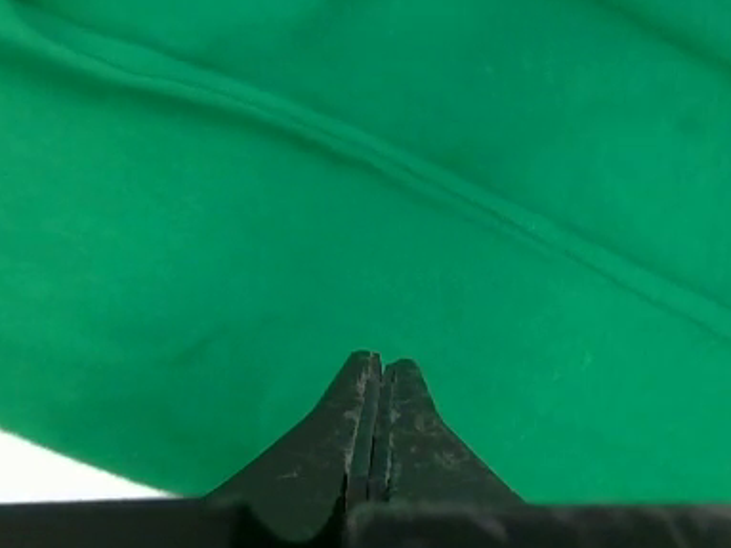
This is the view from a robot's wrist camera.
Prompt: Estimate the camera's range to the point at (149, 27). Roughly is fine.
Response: 0.19 metres.

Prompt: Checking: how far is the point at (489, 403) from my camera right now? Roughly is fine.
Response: 0.21 metres.

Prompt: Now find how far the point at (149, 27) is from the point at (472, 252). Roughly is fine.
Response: 0.10 metres.

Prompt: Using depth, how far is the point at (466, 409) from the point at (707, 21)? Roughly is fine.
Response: 0.13 metres.

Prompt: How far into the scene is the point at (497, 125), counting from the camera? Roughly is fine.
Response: 0.20 metres.

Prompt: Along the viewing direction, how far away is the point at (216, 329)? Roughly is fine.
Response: 0.19 metres.

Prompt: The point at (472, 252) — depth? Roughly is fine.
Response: 0.20 metres.

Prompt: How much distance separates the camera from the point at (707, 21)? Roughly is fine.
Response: 0.21 metres.

